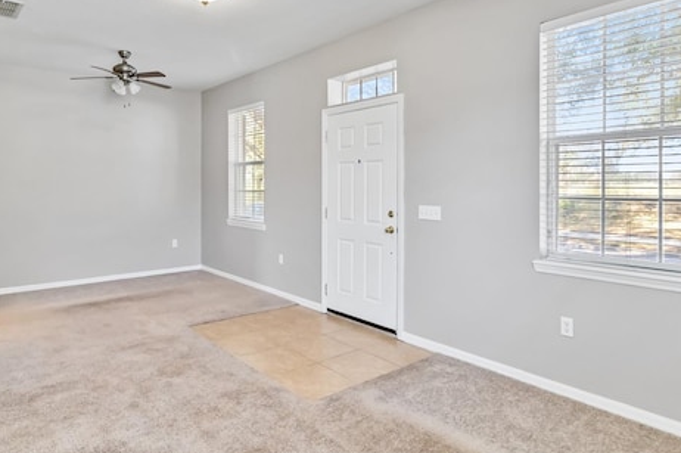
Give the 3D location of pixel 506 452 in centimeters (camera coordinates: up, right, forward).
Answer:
(-110, 79, 243)

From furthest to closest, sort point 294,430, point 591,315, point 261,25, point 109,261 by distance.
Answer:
point 109,261 > point 261,25 > point 591,315 > point 294,430

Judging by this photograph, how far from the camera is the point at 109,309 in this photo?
468 centimetres

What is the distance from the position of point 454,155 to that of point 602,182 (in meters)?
0.99

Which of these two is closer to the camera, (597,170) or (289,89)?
(597,170)

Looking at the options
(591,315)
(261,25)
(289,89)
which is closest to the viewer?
(591,315)

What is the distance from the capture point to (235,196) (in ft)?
20.6

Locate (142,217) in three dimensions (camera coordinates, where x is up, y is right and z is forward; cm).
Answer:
(13, -281, 626)

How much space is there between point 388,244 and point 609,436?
2013 millimetres

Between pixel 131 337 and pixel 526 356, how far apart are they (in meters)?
3.07

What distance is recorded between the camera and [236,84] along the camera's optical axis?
5.94m

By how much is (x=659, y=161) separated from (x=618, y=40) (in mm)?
730

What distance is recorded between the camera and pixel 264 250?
5.68 m

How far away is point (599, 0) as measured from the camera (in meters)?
2.81

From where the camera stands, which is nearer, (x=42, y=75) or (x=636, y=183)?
(x=636, y=183)

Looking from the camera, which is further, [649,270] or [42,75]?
[42,75]

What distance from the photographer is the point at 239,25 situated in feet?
13.0

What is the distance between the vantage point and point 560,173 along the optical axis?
3087 millimetres

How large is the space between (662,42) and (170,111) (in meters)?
5.71

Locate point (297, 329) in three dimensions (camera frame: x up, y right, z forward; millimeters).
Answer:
(-933, -414, 4247)

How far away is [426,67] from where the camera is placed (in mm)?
3710

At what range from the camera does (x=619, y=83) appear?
278 centimetres

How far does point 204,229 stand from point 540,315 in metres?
5.01
